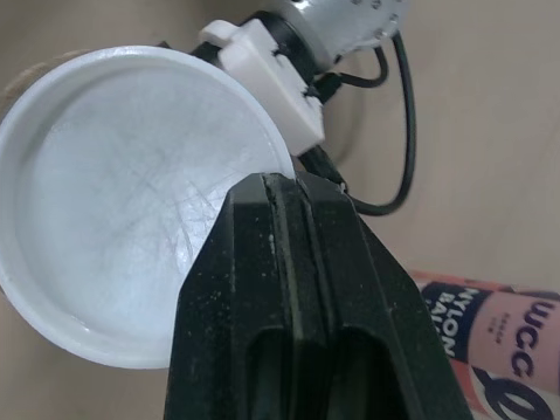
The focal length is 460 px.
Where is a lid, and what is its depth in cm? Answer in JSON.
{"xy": [111, 202], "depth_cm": 10.6}
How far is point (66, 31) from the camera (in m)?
0.248
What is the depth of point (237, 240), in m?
0.067
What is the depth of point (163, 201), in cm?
10.8
